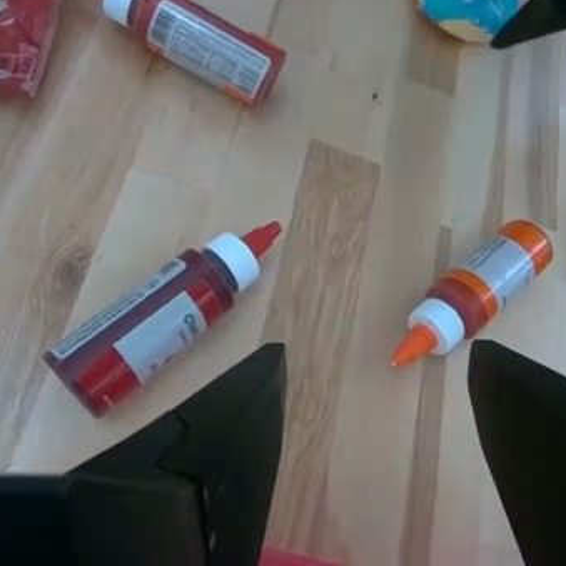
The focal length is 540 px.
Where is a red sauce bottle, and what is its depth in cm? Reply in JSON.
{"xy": [107, 358], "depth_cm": 21.4}
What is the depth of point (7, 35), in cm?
26.5
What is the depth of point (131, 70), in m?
0.297
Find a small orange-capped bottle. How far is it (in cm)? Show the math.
Position in the image: (471, 293)
Edge pixels: (445, 274), (489, 321)
Span in pixels = √((489 − 445)² + (321 − 274)²) = 64 px
Physical span ≈ 3.3 cm
Distance = focal length × physical span ÷ span in pixels = 540 × 3.3 ÷ 64 = 27.8 cm
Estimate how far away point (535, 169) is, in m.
0.378
